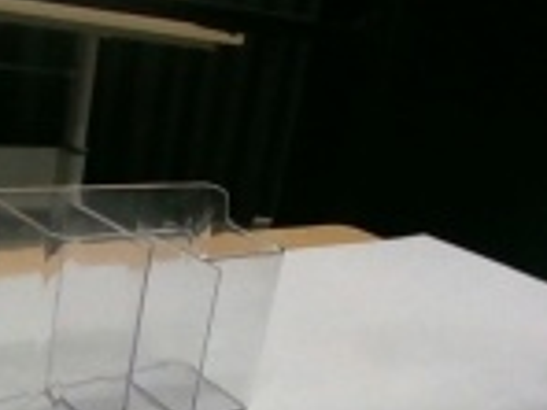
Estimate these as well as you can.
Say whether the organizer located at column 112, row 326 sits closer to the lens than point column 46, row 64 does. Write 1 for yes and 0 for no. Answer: 1
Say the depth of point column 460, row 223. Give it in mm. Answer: Somewhere near 1569 millimetres.
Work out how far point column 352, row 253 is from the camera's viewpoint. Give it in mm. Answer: I'd say 724 millimetres.
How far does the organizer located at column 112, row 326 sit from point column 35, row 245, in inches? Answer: About 1.8 inches, straight-line.
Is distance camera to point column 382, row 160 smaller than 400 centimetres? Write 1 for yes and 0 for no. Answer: 1
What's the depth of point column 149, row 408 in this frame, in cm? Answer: Close to 34.1 centimetres.
